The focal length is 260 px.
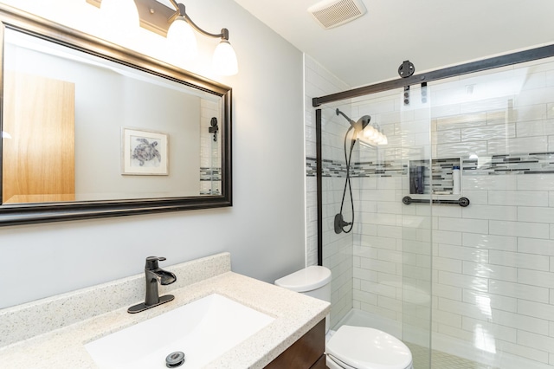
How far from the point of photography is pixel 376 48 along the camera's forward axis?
6.31 feet

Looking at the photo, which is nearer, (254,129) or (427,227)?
(254,129)

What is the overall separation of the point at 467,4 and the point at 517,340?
7.63 ft

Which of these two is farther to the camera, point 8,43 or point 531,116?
point 531,116

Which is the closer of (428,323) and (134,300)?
(134,300)

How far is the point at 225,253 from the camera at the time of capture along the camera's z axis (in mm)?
1304

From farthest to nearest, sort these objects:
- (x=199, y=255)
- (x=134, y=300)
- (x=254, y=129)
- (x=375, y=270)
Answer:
1. (x=375, y=270)
2. (x=254, y=129)
3. (x=199, y=255)
4. (x=134, y=300)

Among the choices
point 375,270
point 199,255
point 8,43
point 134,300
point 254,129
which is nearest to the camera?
point 8,43

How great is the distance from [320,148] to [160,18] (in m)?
1.38

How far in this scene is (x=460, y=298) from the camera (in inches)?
83.5

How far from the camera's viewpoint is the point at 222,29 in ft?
4.09

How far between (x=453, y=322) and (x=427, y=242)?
89cm

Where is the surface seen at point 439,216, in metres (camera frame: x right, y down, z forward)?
(1.37, 0.27, 2.21)

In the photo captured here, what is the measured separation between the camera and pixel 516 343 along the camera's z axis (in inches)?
76.2

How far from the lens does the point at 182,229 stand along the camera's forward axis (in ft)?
3.82

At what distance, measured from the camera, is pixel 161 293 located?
41.3 inches

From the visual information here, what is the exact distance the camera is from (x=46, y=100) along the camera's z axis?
0.81m

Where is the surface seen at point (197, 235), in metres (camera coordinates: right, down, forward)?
(-0.37, 0.24, 1.22)

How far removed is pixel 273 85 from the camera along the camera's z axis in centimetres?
167

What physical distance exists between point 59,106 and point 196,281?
830 mm

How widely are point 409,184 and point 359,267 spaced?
941 mm

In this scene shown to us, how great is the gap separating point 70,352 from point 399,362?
1.41 meters

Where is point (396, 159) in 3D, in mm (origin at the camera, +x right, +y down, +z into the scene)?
(912, -188, 1986)
